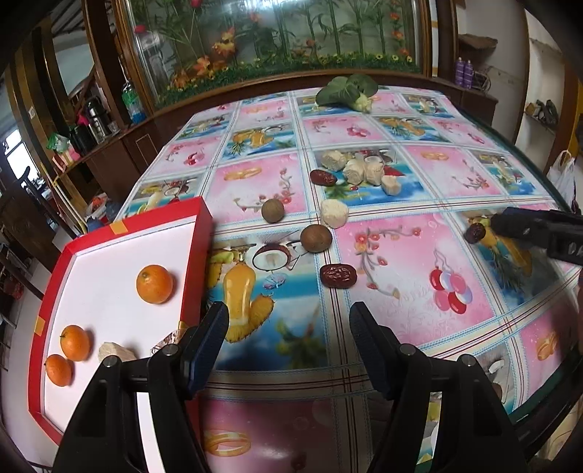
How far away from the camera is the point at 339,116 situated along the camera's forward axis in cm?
40.2

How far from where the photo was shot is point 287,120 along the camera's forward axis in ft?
1.359

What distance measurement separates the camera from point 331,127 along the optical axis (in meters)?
0.364

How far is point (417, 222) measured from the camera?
0.200m

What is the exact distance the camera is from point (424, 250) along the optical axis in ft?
0.584

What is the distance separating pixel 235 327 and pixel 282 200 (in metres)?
0.147

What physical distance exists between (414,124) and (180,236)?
1.508 feet

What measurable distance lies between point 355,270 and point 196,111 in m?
1.398

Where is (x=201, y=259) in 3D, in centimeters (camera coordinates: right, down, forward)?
(-7.3, 1.1, 17.7)

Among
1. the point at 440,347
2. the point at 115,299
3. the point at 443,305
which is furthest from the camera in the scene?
the point at 115,299

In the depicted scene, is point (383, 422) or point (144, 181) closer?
point (383, 422)

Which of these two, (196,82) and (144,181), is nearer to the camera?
(144,181)

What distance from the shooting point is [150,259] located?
200mm

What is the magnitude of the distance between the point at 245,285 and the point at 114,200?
5.815 feet

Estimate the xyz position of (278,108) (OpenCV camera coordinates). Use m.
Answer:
(-0.025, -0.334, 0.471)

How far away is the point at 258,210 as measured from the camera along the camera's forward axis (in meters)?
0.243

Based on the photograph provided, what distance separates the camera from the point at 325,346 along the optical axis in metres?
0.142

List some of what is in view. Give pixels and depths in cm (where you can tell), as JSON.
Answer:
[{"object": "red tray", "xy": [204, 233], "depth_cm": 19.4}, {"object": "pale chunk", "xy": [116, 352]}]
